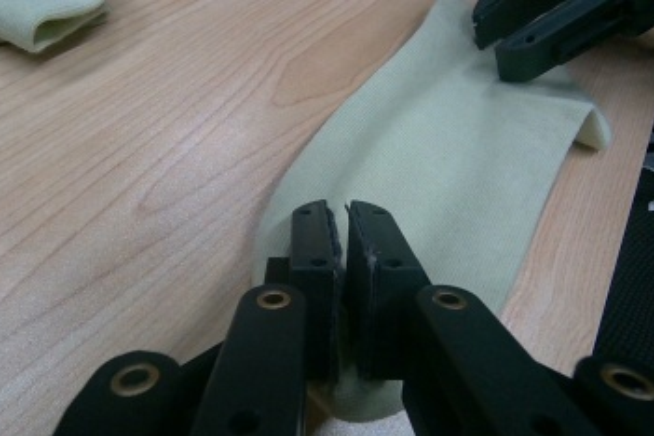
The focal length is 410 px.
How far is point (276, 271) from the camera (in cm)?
8.6
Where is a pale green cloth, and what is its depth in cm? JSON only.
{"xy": [440, 146], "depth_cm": 14.4}
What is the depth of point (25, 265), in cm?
9.6
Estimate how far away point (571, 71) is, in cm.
19.5
